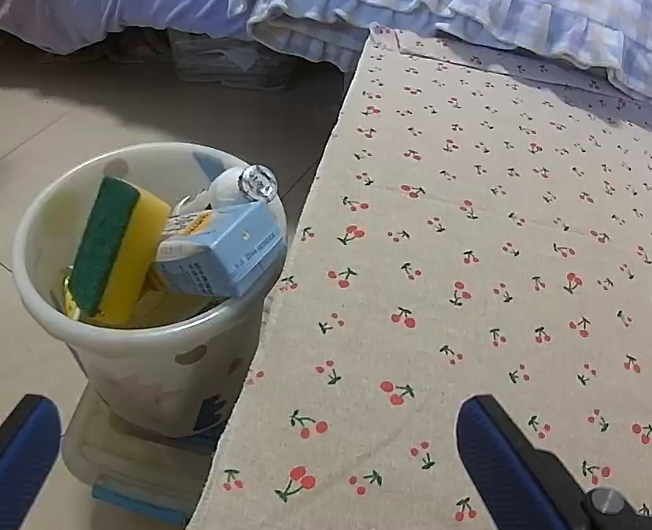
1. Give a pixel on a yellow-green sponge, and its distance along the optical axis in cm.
<115, 250>, 27 centimeters
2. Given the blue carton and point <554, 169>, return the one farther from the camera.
Checking the blue carton against point <554, 169>, the farther from the camera turns out to be point <554, 169>.
